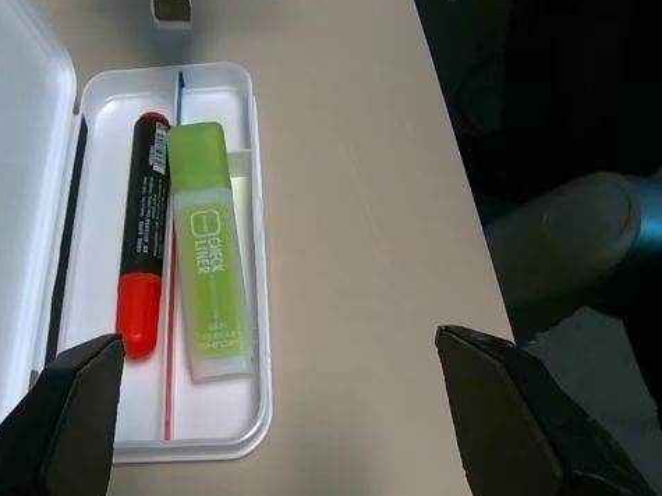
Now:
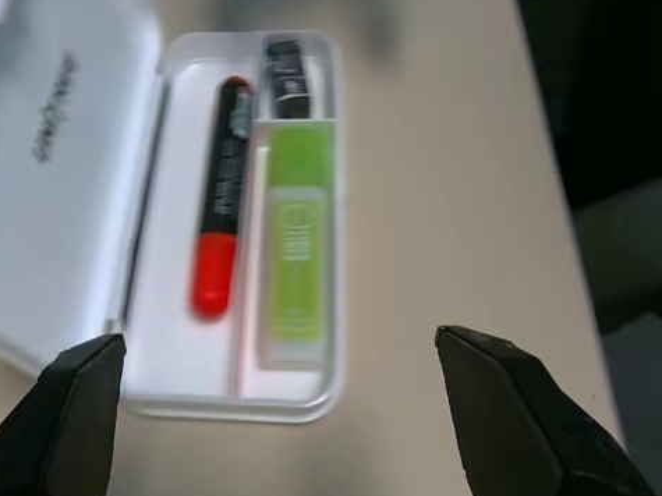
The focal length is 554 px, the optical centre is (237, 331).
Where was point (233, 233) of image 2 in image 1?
[158, 273]
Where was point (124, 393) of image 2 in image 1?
hidden
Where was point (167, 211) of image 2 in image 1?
[90, 253]
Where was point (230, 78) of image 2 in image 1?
[148, 114]
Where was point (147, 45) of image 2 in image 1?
[63, 86]
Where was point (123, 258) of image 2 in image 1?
[46, 307]
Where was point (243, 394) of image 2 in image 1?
[173, 436]
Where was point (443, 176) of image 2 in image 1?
[363, 196]
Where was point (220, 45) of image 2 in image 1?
[137, 81]
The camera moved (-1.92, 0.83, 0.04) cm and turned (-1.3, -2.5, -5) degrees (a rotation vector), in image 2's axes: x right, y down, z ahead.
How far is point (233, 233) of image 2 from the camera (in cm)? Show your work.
In image 1: (158, 273)
Lens distortion: small
Corrected for the turn = (158, 273) rotated by (1.3, 2.5, 5) degrees = (188, 255)
Shift in x = 188 - 233 = -45 px
Pixels from centre = 188 - 237 = -49 px
Depth = (focal length * move right - pixels from centre * move ahead) / shift = (554 * (-1.92) - (-49) * 0.04) / (-45) = (-1063.68 - (-1.96)) / (-45) = -1061.72 / (-45) = 23.6 cm
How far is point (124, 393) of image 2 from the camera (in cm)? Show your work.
In image 1: hidden, so can't triangulate
Estimated depth ~ 20.4 cm
